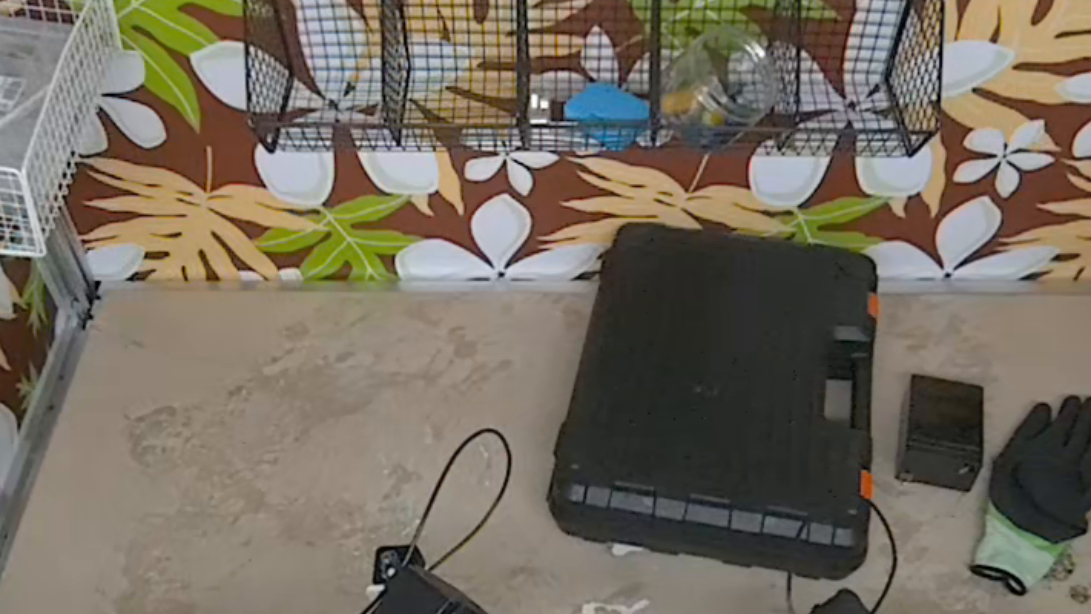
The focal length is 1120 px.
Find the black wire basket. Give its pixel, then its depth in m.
(462, 28), 0.977 m
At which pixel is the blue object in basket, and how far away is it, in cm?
(608, 112), 96.2 cm
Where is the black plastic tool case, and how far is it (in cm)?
(718, 406), 103.0 cm
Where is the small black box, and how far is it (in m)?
(944, 448), 1.047 m
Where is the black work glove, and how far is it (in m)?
(1045, 479), 1.055 m
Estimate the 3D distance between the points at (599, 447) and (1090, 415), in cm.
49.6
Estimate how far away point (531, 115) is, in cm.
95.8
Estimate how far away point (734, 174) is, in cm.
115.8
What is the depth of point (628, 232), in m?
1.194
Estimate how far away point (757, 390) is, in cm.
104.0
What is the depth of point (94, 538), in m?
1.032
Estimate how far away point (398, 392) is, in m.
1.148
